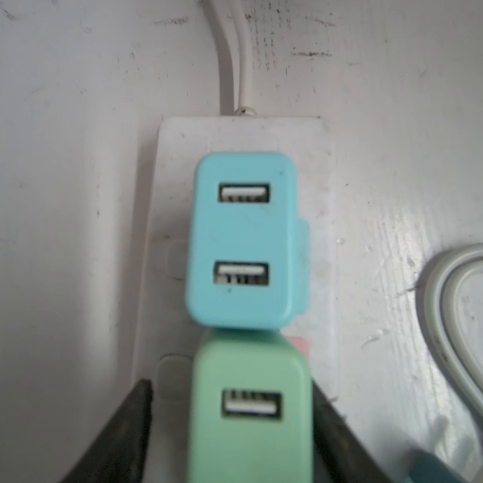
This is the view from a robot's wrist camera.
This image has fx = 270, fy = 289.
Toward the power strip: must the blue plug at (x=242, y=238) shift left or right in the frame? right
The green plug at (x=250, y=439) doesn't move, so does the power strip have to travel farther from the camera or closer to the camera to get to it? closer
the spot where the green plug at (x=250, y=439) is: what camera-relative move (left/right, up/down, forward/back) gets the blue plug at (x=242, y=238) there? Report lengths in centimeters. 0.1 right; 3.7 down; 0.8 back
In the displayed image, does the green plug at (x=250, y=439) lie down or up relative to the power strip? down
